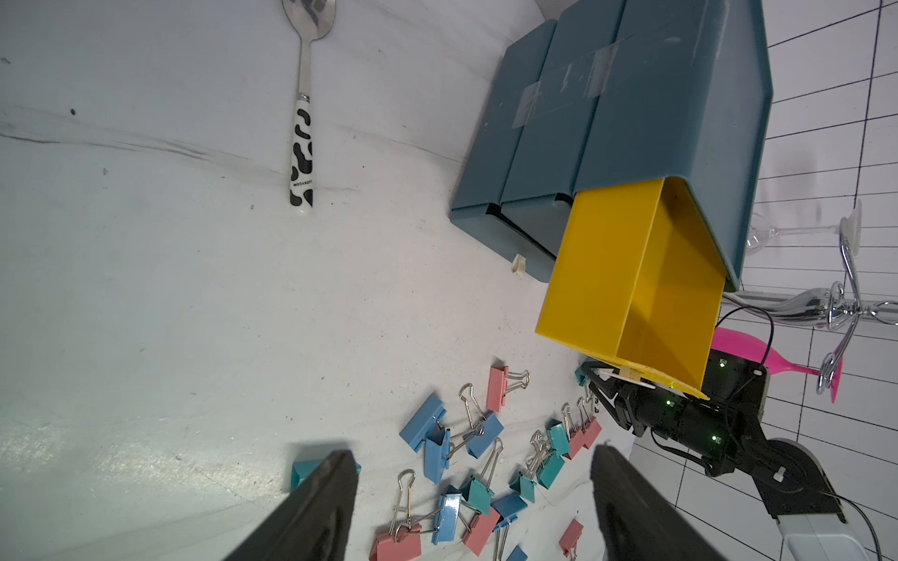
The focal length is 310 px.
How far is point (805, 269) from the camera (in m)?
0.624
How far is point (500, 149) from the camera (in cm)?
31.1
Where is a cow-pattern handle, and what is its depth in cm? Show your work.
Position in the image: (300, 154)
Edges: (301, 95), (301, 212)
Size in the image = 212 - 95 = 117 px
Actual size ≈ 8.5 cm
Distance from the camera = focal length × actual size / size in the image = 310 × 8.5 / 117 = 22.5 cm
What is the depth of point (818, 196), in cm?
49.4
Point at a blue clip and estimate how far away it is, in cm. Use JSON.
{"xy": [431, 412], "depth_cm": 33.5}
